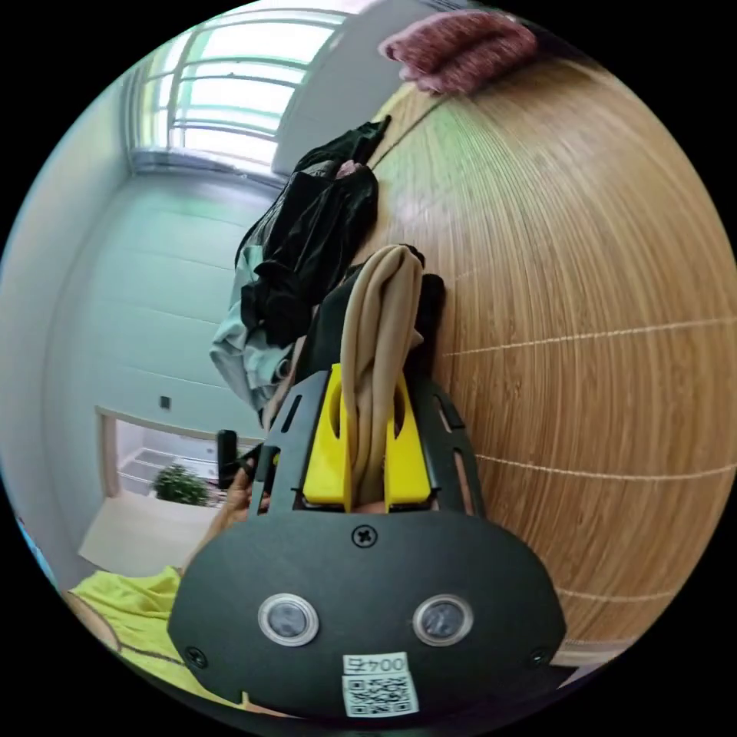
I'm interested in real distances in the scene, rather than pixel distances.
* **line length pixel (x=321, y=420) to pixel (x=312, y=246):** 49.9 centimetres
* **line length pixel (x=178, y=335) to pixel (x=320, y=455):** 213.9 centimetres
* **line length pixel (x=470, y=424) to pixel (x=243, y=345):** 63.3 centimetres
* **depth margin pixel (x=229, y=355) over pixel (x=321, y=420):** 51.2 centimetres
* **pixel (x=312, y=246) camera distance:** 44.7 centimetres
